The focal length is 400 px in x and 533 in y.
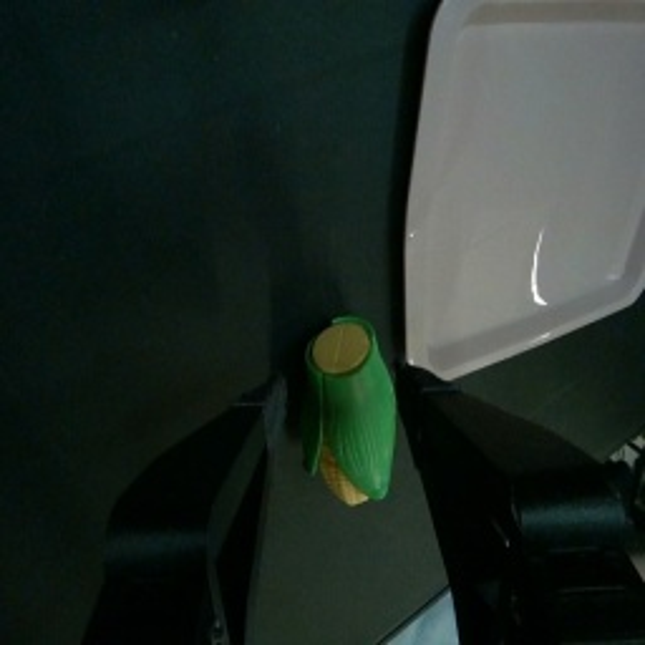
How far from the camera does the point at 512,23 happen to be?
17.3 cm

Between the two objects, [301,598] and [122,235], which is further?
[301,598]

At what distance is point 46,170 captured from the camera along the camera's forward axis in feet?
0.387

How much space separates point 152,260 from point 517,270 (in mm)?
193

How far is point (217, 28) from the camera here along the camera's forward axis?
0.406 feet

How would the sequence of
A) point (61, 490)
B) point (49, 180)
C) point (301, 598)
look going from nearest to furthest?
point (49, 180), point (61, 490), point (301, 598)

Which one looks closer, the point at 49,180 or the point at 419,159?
the point at 49,180

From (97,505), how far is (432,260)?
17.2cm

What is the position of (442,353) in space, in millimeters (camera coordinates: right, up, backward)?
(66, -12, -221)

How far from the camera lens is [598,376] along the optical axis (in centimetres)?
31.8

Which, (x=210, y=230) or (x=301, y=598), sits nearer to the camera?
(x=210, y=230)

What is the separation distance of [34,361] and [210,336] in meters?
0.059

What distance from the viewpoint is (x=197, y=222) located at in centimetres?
14.1

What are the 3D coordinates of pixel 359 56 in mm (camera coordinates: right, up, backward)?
(13, 75, -145)

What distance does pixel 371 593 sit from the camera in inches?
10.82

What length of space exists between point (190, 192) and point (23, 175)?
0.047 m

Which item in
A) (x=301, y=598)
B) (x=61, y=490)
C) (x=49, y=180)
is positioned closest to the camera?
(x=49, y=180)

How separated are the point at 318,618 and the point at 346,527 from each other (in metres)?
0.062

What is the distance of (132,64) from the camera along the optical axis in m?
0.118

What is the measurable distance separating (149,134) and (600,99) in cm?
22.5

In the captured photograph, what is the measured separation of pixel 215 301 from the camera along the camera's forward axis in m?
0.153

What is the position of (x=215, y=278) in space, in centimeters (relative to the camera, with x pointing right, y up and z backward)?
(-4.1, 1.3, -15.0)

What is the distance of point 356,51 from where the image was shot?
144mm
